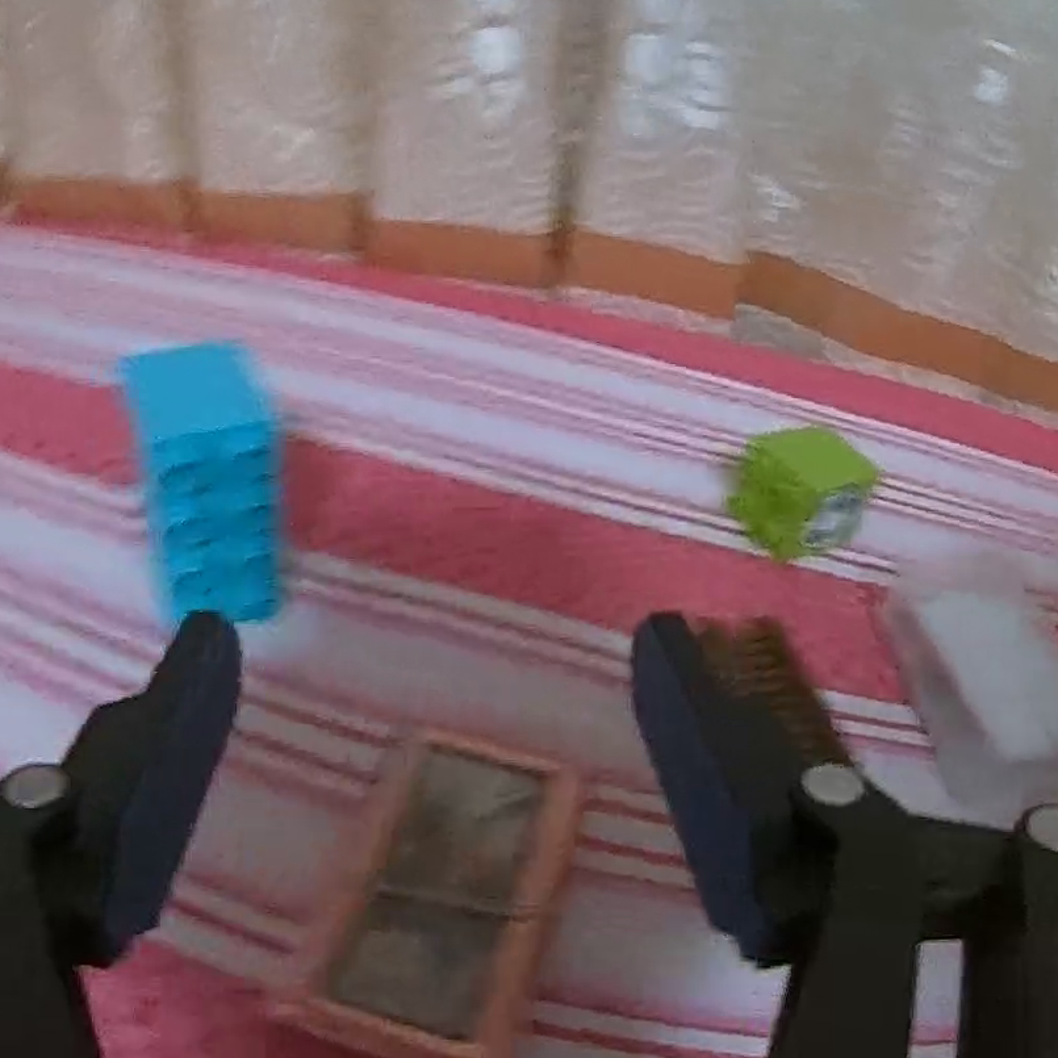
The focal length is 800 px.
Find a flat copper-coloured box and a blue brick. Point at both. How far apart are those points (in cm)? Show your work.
Flat copper-coloured box: pixel (443, 904), depth ≈ 13.7 cm
Blue brick: pixel (207, 480), depth ≈ 17.3 cm
Offset in the image plane ≈ 9.7 cm
Depth offset = 17.3 - 13.7 = 3.6 cm
Total distance = √(offset in the image plane² + depth offset²) = √(9.7² + 3.6²) = 10.3 cm
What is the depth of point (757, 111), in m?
0.318
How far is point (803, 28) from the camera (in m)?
0.316
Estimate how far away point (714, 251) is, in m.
0.354
